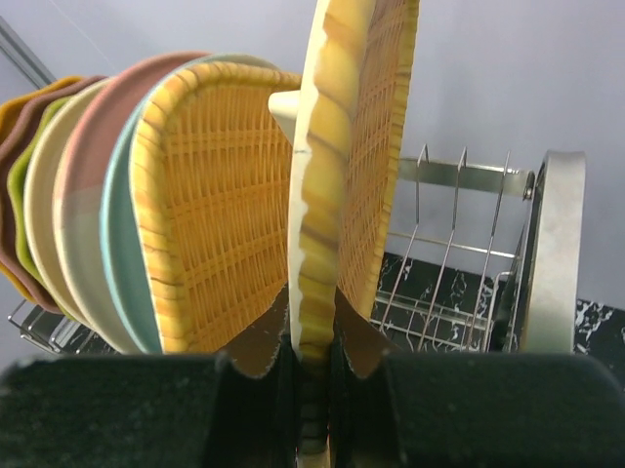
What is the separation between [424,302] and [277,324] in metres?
0.567

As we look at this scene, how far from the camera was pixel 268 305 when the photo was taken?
24.1 cm

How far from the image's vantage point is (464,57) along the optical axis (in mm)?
349

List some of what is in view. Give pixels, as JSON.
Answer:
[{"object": "wicker-patterned plate", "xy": [356, 146]}]

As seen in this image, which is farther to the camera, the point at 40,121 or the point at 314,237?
the point at 40,121

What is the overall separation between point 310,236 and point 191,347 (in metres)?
0.122

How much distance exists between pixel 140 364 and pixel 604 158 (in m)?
0.461

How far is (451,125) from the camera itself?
415mm

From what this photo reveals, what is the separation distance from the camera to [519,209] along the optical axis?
0.478 meters

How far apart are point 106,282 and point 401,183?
0.431m

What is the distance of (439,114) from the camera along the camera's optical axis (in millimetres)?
411

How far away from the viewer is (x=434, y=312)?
2.009ft

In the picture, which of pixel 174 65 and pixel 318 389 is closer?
pixel 318 389

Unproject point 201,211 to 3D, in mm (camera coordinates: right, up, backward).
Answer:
(-57, 13, -190)

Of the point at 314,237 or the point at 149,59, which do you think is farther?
the point at 149,59

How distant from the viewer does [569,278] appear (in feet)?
0.589

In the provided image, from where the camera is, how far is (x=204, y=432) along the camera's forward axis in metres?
0.035

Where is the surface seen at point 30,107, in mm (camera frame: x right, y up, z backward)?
(-186, 85, -246)
